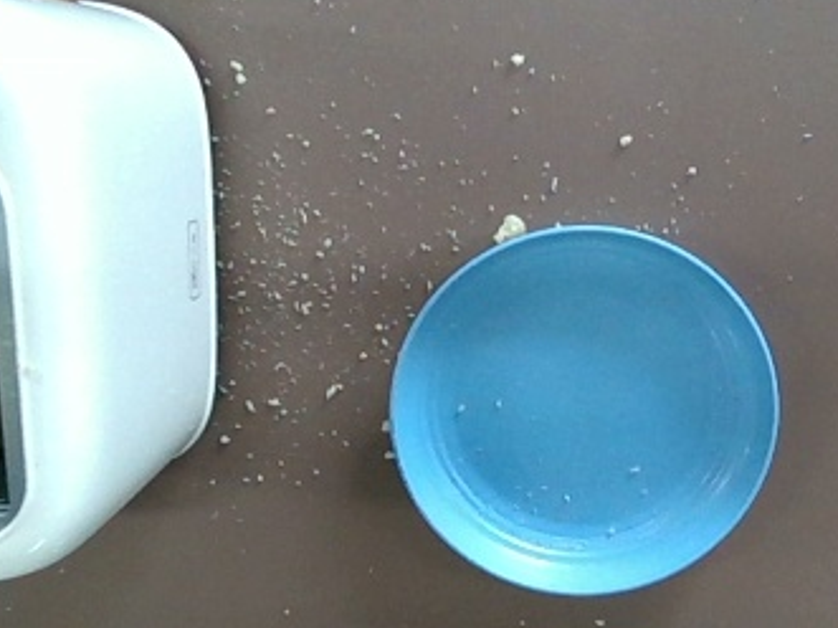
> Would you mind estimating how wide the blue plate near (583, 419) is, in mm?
195 millimeters
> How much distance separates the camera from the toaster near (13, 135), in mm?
330 millimeters
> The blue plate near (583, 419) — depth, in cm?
52 centimeters
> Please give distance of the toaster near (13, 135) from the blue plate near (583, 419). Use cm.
30 centimeters
